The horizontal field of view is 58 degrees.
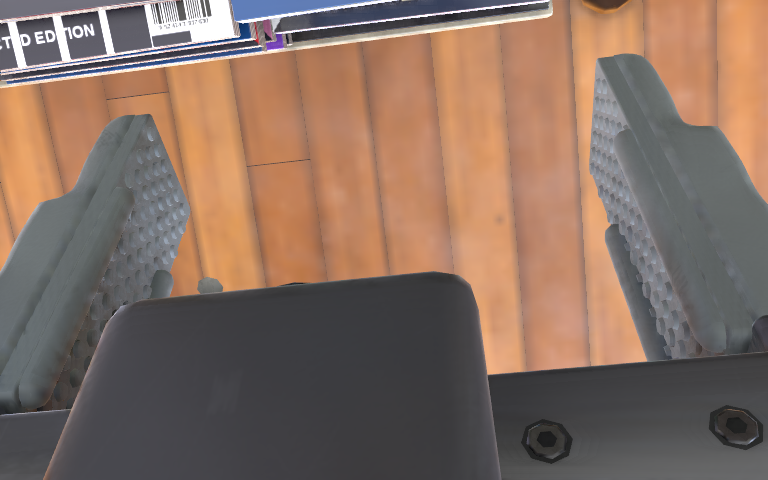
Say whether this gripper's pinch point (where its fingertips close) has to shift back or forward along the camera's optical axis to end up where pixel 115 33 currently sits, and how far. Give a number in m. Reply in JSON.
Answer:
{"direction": "forward", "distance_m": 0.211}

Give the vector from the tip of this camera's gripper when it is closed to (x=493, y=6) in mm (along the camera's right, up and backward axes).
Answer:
(67, 116, -255)

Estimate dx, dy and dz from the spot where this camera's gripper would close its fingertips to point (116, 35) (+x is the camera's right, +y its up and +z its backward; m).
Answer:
(-0.140, 0.086, -0.212)

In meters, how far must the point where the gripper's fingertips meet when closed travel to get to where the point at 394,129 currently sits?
0.474

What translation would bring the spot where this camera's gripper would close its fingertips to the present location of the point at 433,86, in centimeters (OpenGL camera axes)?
(4.5, 11.3, -45.7)

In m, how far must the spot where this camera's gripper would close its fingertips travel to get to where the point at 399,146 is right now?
0.475

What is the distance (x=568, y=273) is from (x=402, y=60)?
0.246m

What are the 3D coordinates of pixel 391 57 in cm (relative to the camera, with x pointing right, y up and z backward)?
(0.7, 16.0, -61.0)

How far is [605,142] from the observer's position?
0.460ft

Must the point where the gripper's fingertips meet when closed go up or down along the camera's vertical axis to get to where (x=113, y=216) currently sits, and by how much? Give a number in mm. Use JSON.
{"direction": "down", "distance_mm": 18}

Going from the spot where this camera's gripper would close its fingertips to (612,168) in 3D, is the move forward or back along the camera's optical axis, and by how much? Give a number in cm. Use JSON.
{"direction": "back", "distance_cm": 2.1}

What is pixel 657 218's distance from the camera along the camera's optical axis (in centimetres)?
10.5

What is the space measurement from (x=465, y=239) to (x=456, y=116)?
11.3 centimetres

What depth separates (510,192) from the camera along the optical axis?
63.0 cm

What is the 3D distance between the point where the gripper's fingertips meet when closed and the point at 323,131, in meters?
0.482

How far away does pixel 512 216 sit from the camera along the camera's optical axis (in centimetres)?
63.5

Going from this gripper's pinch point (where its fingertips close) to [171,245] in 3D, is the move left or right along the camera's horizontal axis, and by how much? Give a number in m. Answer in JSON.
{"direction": "left", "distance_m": 0.046}

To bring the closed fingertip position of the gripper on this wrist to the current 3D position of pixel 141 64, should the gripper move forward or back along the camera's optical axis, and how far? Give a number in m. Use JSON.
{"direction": "forward", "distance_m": 0.278}

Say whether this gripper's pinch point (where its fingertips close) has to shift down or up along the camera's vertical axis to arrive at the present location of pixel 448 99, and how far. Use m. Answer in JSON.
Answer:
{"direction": "up", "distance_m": 0.102}

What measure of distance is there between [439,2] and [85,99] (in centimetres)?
38.1
